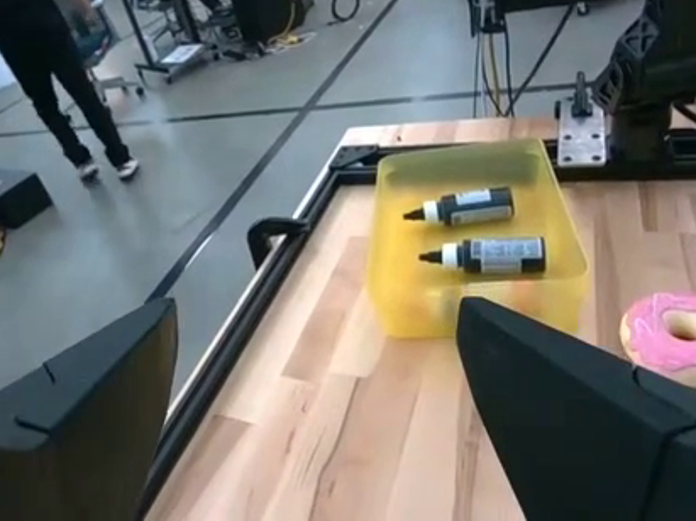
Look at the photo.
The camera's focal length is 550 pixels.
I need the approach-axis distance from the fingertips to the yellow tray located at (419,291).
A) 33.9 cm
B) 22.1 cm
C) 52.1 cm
A
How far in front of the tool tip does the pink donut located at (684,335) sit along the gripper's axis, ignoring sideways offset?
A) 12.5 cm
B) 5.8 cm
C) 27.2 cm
C
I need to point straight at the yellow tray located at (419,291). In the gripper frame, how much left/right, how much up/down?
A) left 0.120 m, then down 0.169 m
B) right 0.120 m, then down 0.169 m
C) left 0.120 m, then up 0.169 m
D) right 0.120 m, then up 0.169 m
B
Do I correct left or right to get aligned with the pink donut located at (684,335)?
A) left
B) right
B
